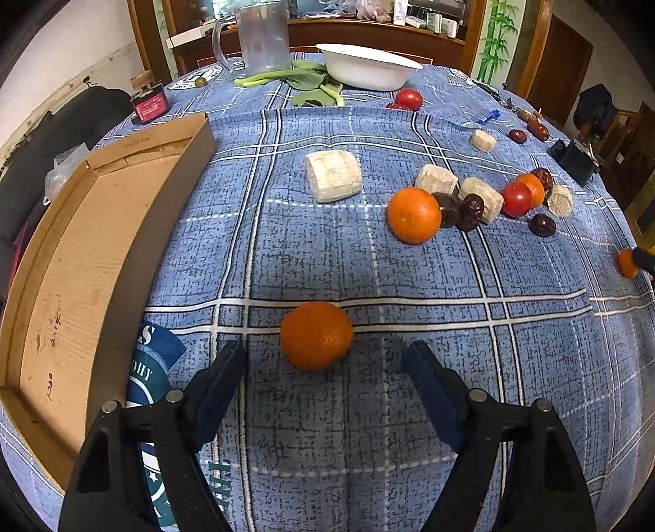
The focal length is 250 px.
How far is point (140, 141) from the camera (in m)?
0.182
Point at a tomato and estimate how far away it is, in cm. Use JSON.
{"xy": [517, 196], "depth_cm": 14.7}
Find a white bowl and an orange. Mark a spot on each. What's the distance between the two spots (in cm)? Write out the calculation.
White bowl: pixel (371, 69), depth ≈ 22.8 cm
Orange: pixel (317, 333), depth ≈ 9.4 cm
Gap in the image plane ≈ 28.1 cm
Depth gap = 22.8 - 9.4 = 13.4 cm
Straight-line distance = √(gap in the image plane² + depth gap²) = √(28.1² + 13.4²) = 31.1 cm
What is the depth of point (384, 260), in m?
0.141
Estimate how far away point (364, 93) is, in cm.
26.6
